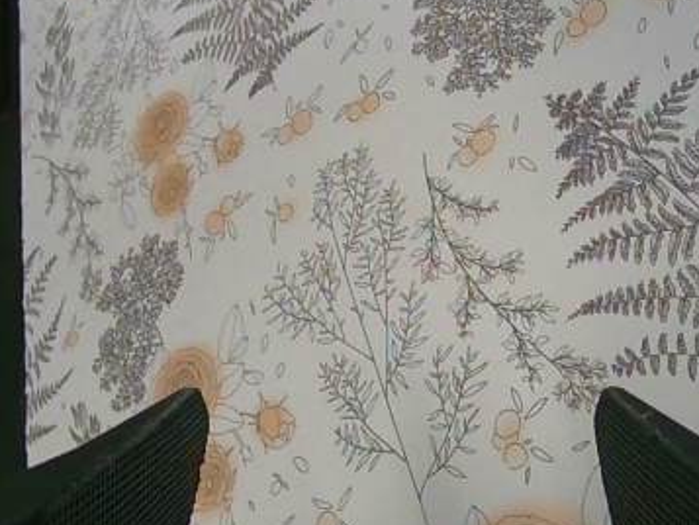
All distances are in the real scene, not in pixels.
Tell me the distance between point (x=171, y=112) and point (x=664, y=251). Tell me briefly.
Looks like 27 cm.
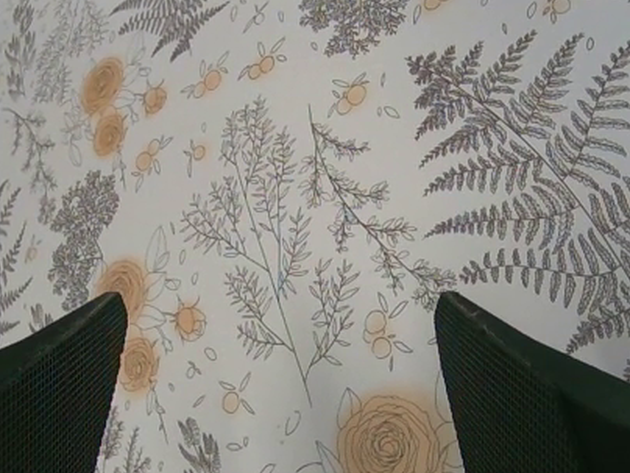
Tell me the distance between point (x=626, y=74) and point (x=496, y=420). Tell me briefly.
Looks like 17 cm.
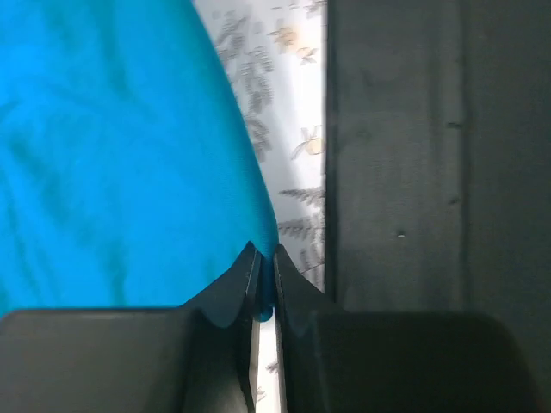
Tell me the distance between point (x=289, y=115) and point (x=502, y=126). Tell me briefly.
Looks like 11 cm.
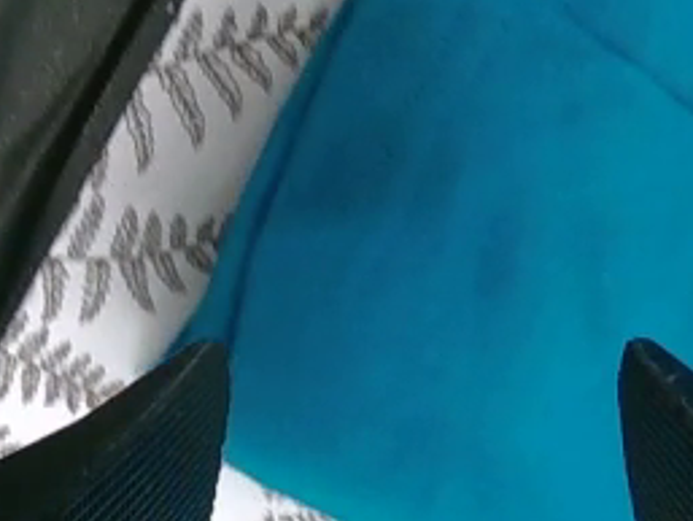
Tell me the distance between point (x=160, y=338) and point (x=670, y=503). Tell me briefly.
Looks like 10 cm.
